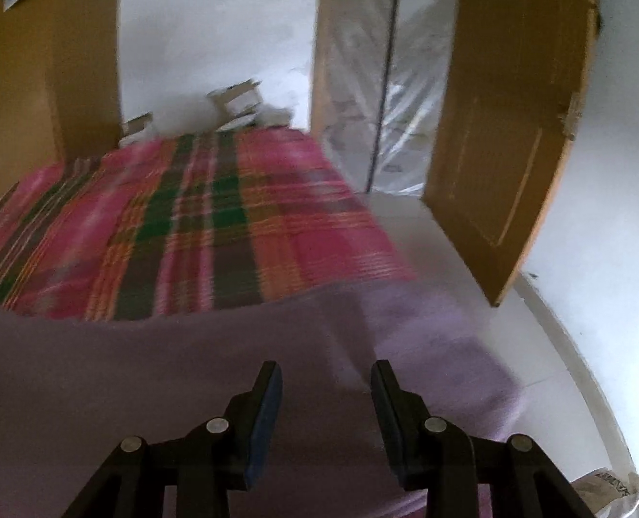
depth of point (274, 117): 114.0 cm
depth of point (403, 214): 179.5 cm
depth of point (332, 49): 136.7 cm
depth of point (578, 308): 87.9 cm
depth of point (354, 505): 8.6 cm
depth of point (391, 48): 138.9 cm
